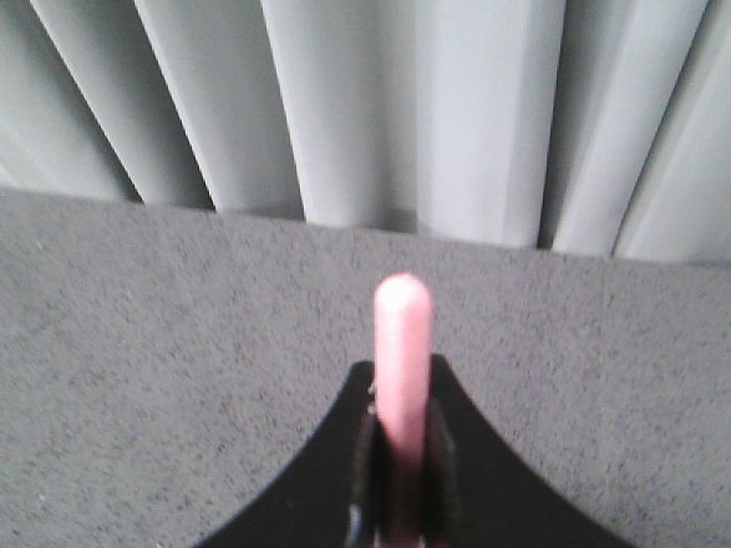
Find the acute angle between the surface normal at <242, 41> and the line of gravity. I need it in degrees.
90 deg
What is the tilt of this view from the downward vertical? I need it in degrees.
40 deg
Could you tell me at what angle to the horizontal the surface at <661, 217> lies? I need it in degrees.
89 deg
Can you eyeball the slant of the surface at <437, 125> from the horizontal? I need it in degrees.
89 deg
